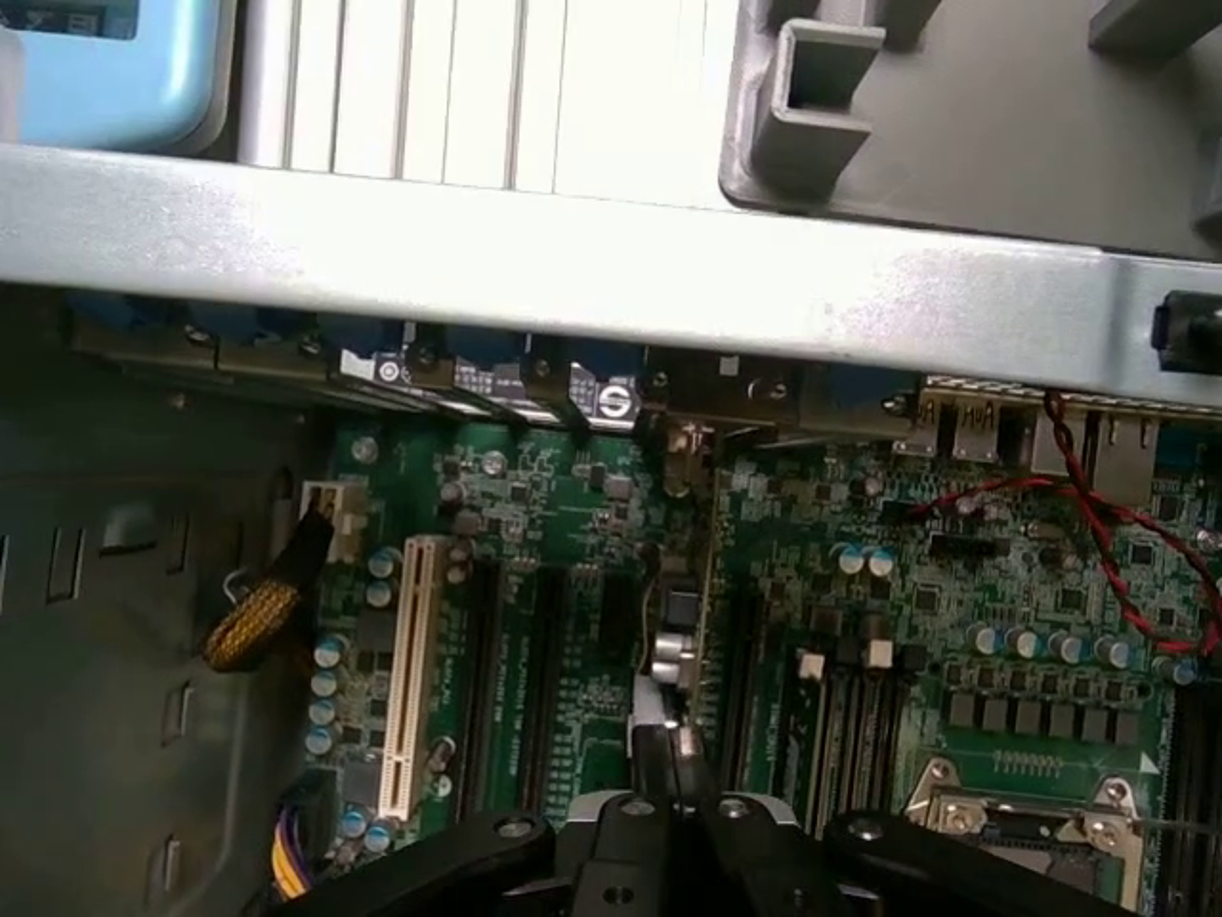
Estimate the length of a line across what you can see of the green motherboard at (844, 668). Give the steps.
Actual size ≈ 26.8 cm
Edge pixels: (332, 641), (1173, 686)
Size in pixels = √((1173 − 332)² + (686 − 641)²) = 842 px
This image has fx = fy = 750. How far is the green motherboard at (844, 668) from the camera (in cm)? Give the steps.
Distance = focal length × actual size ÷ size in pixels = 750 × 26.8 ÷ 842 = 23.9 cm
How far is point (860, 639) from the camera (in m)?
0.231
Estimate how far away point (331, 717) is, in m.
0.233
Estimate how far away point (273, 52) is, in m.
0.258
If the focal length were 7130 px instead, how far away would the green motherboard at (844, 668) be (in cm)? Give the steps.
Distance = focal length × actual size ÷ size in pixels = 7130 × 26.8 ÷ 842 = 226.9 cm
